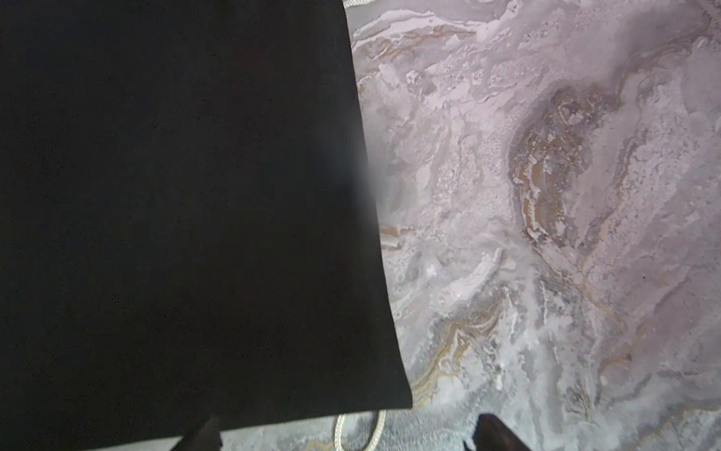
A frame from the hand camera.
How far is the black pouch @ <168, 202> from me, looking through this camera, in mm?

Looks like 166 millimeters.

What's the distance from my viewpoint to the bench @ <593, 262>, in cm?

About 20.7 centimeters from the camera.

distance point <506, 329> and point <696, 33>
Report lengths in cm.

roughly 25.6 centimeters

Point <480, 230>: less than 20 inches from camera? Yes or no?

Yes

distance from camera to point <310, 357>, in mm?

149 millimeters.

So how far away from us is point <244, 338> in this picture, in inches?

6.0 inches.

